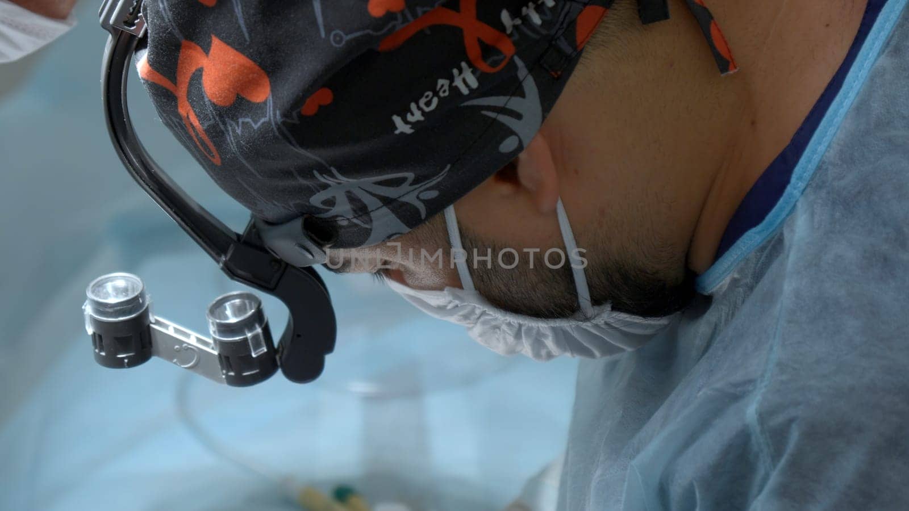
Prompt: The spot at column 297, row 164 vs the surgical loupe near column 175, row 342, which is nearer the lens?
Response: the spot at column 297, row 164

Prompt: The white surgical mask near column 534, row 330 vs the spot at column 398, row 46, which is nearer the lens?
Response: the spot at column 398, row 46

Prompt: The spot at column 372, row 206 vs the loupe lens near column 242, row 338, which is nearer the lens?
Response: the spot at column 372, row 206

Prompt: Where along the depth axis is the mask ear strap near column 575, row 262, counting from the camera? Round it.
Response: approximately 24in

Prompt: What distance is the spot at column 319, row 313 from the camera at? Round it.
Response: approximately 26in

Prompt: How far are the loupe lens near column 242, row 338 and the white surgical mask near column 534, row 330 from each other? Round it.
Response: approximately 6in

